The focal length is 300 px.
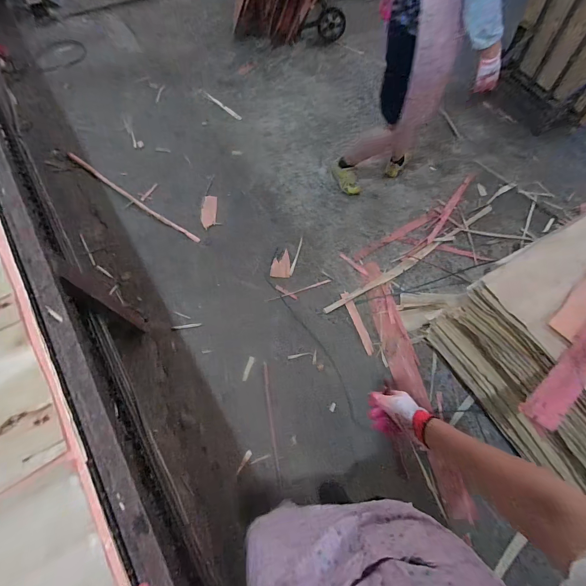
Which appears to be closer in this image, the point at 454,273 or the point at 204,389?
the point at 204,389

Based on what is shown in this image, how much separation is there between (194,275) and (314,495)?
1.182 metres

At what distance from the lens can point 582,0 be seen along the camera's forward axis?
5.506 feet

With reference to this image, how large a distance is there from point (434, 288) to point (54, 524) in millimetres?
1708

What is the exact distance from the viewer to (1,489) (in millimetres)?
613

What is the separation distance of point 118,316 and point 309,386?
0.965m

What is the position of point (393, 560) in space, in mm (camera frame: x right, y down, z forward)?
(143, 380, 418)

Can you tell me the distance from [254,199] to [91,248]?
927 mm

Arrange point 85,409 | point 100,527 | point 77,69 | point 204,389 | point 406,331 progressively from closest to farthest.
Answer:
point 100,527, point 85,409, point 204,389, point 406,331, point 77,69

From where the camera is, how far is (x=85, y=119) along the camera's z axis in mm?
1937

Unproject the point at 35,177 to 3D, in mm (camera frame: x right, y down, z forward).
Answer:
(-1130, -508, 1326)

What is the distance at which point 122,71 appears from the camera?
82.19 inches

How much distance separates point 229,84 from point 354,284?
5.523 feet

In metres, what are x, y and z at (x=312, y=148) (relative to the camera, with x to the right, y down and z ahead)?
(0.121, -0.900, 1.871)

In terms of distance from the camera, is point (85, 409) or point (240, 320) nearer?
point (85, 409)

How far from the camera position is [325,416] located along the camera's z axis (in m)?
1.381

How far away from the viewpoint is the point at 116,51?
2.118m

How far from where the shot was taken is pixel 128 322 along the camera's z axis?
143.4cm

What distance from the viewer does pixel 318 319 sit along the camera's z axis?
1532 mm

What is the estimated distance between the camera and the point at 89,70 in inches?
81.29

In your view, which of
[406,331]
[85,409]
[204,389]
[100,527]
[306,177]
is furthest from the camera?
[306,177]

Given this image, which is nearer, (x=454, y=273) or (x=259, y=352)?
(x=259, y=352)

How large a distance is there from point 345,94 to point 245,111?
2.242 feet
